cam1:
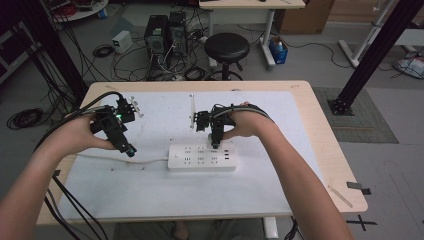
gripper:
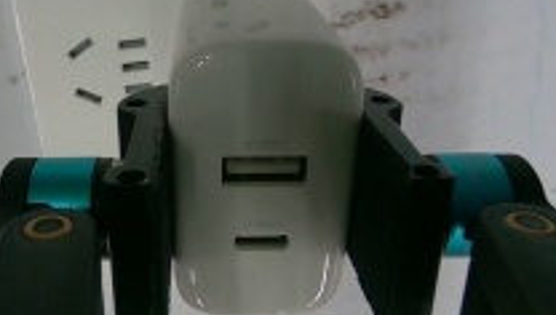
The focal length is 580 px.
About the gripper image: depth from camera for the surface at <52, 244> 6.8 cm
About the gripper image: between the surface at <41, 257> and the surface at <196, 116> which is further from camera the surface at <196, 116>
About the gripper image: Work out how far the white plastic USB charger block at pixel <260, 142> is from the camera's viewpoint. 9.5 cm
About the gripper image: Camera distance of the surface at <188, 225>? 10.1 cm
